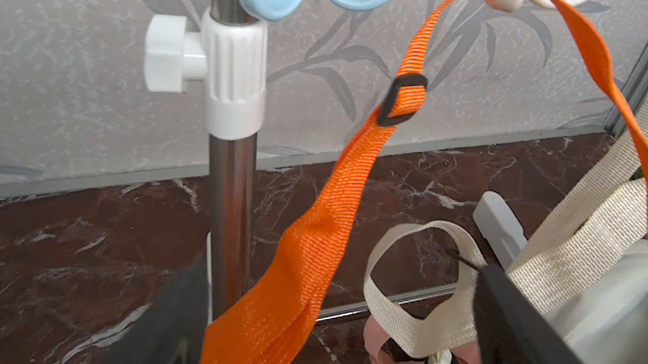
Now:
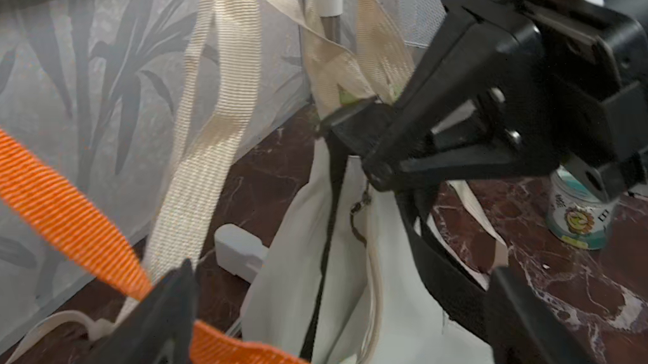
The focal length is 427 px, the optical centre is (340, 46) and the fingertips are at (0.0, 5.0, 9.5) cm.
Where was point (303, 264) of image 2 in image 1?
[629, 315]
